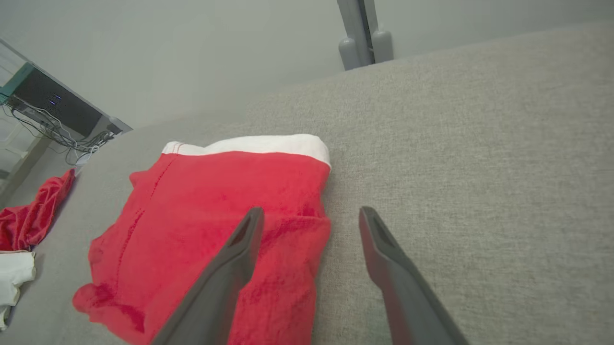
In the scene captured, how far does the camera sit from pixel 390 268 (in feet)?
0.25

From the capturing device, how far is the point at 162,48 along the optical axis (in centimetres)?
59.6

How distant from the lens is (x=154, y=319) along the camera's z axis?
0.12 meters

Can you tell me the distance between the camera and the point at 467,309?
0.374 ft

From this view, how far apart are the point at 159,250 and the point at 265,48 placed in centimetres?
55.4

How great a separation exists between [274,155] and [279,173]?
0.052 feet

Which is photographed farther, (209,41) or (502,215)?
(209,41)

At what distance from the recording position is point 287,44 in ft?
1.75

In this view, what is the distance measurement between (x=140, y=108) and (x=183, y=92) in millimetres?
230

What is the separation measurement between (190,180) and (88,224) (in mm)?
266

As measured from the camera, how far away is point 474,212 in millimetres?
135

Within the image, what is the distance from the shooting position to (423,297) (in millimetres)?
66

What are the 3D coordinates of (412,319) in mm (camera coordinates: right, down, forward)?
(27, 33, 61)

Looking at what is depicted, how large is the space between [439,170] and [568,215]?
0.07 m

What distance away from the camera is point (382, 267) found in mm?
82

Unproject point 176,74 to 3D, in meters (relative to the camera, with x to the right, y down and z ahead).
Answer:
(-0.376, -0.338, 0.666)

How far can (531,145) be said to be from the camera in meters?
0.14

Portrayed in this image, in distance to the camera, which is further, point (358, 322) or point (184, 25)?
point (184, 25)

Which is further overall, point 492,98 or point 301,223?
point 492,98

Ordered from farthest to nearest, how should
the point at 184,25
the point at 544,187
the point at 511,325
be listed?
the point at 184,25 → the point at 544,187 → the point at 511,325

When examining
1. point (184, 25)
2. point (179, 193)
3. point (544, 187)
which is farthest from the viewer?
point (184, 25)

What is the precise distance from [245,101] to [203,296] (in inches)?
11.92

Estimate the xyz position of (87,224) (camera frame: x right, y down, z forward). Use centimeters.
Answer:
(-30.3, 4.4, 31.5)
